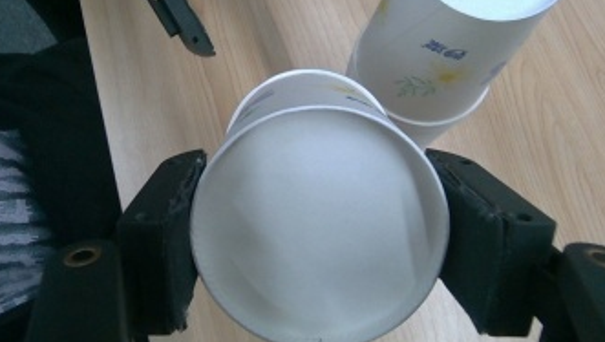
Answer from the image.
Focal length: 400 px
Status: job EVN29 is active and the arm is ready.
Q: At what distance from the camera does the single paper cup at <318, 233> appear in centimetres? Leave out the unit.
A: 8.3
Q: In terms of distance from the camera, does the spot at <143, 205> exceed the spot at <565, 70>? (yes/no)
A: No
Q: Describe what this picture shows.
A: A black gripper holds an upside-down white paper cup over a light wooden table, with more paper cups beside it and part of a person in dark clothing at the left.
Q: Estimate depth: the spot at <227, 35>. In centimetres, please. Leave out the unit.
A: 32.2
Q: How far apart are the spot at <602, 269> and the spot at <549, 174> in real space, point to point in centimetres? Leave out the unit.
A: 27.3
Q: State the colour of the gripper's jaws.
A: Black
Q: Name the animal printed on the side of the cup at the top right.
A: There is no animal there; the cup is printed with a yellow flower and green leaves.
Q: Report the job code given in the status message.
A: The job code is EVN29.
